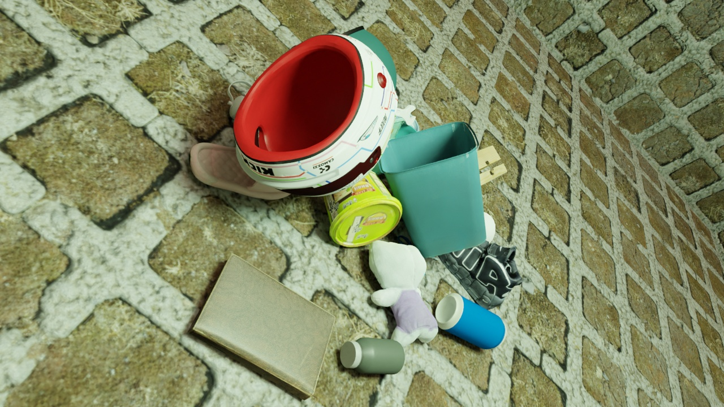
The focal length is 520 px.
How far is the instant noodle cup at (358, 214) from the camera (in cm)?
100.4
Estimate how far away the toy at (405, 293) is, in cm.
100.7
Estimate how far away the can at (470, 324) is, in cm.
108.9
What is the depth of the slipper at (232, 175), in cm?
92.7
